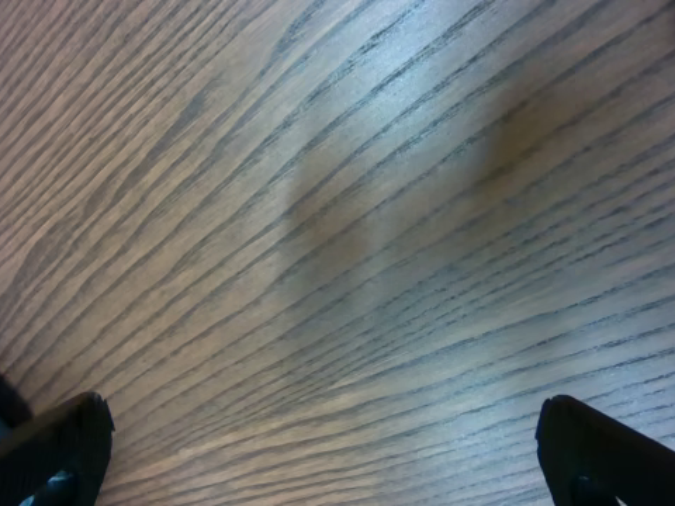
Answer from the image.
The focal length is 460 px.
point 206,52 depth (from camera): 0.151 m
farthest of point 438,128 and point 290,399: Point 290,399
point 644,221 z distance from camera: 0.136 m
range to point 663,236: 0.136 m
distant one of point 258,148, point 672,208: Point 258,148
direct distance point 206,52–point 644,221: 0.148 m
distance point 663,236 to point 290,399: 0.146 m
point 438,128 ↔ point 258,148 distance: 0.061 m
